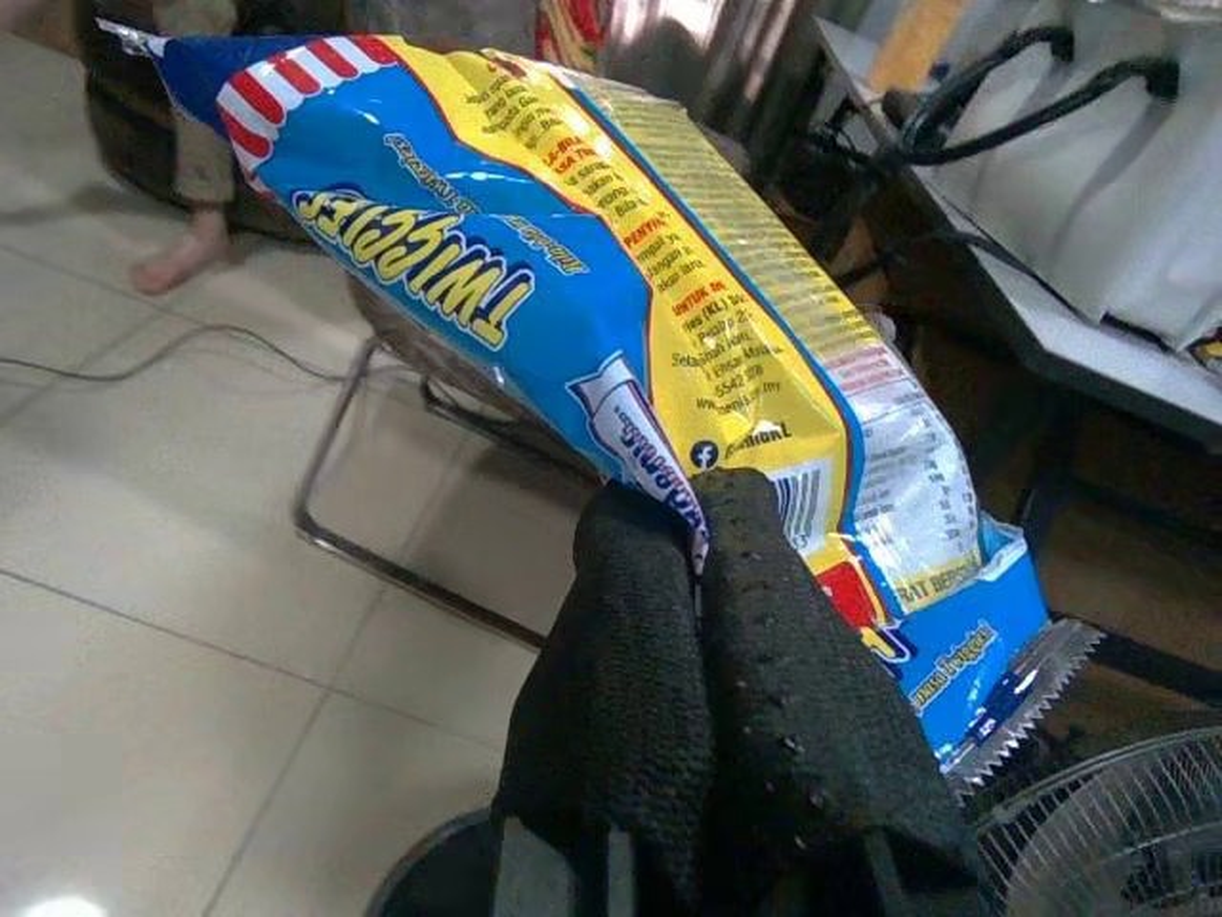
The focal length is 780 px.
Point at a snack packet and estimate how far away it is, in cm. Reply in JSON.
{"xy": [573, 249], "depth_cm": 10.4}
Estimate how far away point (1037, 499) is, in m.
0.61
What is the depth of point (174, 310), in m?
1.20
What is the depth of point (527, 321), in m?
0.10
